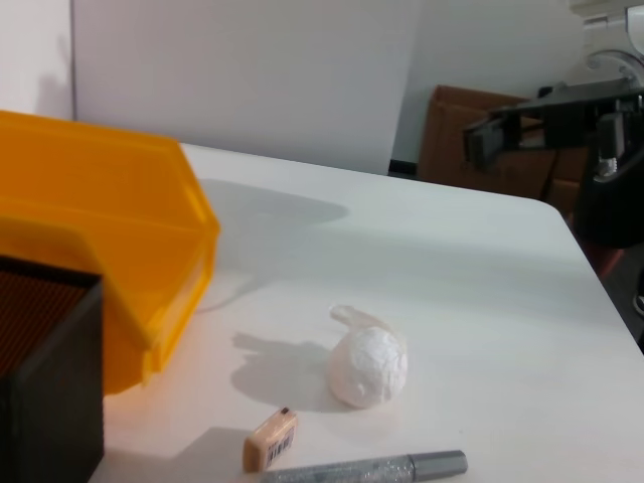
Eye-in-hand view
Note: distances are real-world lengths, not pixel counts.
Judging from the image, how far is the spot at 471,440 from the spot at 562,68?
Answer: 2616 mm or so.
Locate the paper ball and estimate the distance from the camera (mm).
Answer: 369,368, 363 mm
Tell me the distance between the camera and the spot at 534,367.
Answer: Looks like 439 mm.
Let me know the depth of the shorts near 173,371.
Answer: I don't see the shorts anywhere in the frame.
